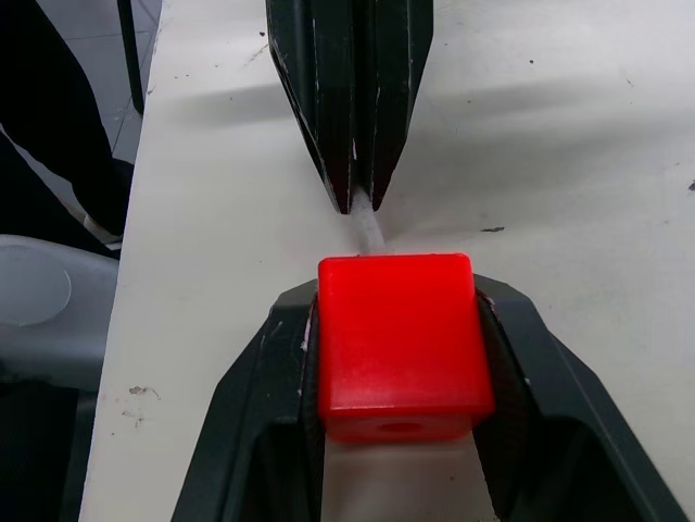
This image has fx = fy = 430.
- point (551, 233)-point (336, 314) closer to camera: point (336, 314)
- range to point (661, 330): 9.6 cm
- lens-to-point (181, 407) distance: 9.5 cm
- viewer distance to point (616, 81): 14.3 cm
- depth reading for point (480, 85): 14.5 cm
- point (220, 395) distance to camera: 6.2 cm
